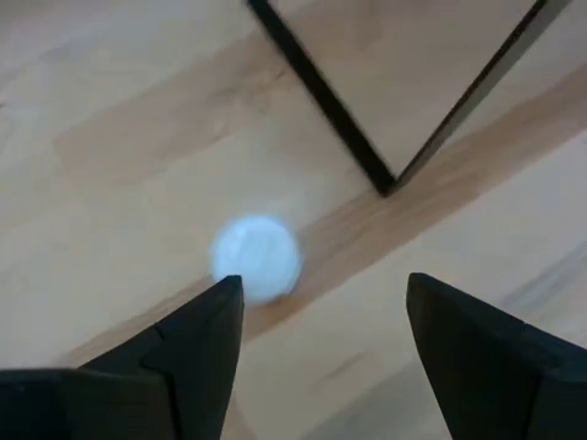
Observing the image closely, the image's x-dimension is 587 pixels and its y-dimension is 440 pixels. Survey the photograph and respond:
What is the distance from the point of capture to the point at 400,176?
17.2 cm

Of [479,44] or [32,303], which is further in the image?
[479,44]

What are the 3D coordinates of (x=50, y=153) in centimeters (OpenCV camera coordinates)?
(-11.6, -3.2, 18.6)

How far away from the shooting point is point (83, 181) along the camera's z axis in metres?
0.183

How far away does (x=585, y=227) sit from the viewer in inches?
7.28

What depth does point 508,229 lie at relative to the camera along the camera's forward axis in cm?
18.4

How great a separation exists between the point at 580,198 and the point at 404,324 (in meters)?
0.105

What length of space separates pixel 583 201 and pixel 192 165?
0.611 feet

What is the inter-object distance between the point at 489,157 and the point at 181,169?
14.8 cm

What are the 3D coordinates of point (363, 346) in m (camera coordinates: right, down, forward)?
(0.030, 0.054, 0.170)

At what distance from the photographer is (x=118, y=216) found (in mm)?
180

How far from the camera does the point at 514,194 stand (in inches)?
7.38

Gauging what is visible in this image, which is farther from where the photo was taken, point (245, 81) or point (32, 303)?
point (245, 81)

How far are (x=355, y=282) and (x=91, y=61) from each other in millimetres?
170

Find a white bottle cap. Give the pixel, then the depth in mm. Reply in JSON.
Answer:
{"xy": [256, 256], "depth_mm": 174}

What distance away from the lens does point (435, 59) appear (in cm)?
20.3

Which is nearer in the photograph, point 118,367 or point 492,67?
point 118,367

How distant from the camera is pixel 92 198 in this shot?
0.181m
